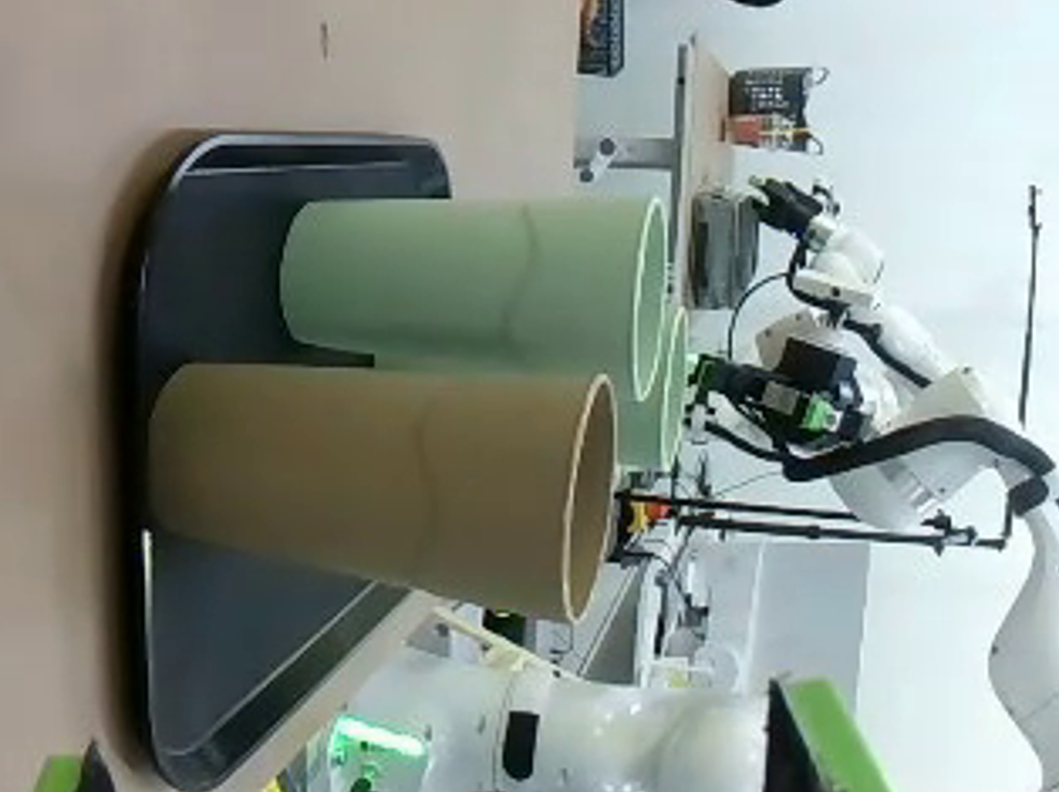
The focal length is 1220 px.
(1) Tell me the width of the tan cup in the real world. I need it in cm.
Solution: 7.1 cm
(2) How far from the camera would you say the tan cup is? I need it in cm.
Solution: 38.5 cm
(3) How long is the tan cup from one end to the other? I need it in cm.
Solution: 16.8 cm
